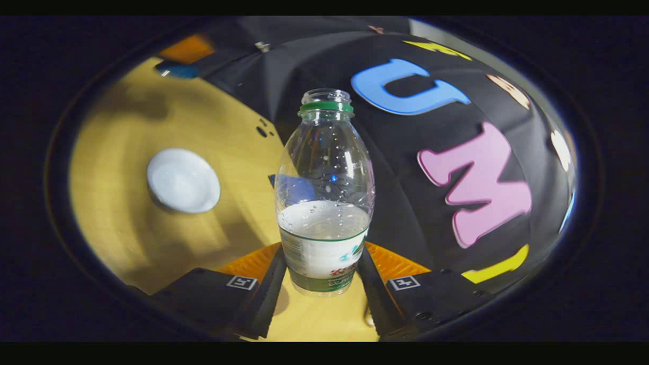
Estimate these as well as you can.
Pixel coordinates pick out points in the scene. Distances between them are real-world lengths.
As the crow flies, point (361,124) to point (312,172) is 42.7 centimetres.
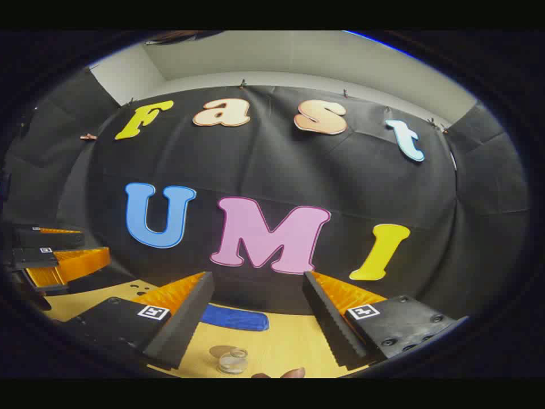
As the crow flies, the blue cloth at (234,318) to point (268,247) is 38.2 centimetres.
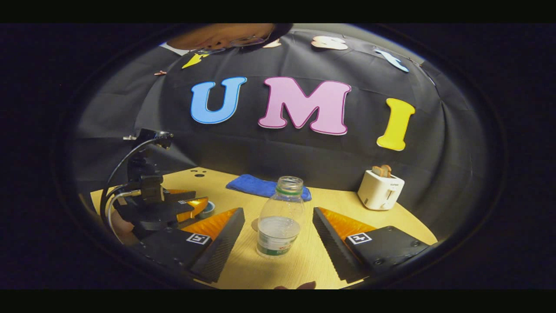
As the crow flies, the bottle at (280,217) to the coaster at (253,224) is 18.7 centimetres.
